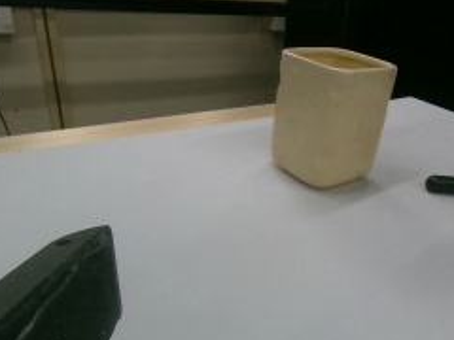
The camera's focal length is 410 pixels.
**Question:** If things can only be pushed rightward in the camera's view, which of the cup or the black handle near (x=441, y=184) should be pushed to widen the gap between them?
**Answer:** The black handle.

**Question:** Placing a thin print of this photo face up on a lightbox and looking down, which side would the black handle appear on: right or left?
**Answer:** Right.

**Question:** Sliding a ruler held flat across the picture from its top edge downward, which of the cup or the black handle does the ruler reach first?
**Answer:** The cup.

